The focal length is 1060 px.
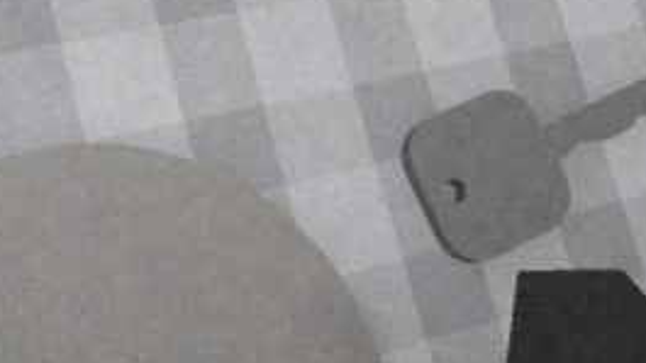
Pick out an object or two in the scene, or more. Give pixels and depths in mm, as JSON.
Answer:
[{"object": "key", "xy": [510, 164], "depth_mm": 179}]

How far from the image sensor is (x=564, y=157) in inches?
7.22

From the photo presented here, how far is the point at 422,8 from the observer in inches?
7.19

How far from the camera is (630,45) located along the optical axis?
0.643ft

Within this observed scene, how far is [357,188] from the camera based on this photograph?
6.79 inches

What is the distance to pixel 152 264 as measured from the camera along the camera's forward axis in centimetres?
15.4

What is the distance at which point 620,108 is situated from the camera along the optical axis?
0.189m
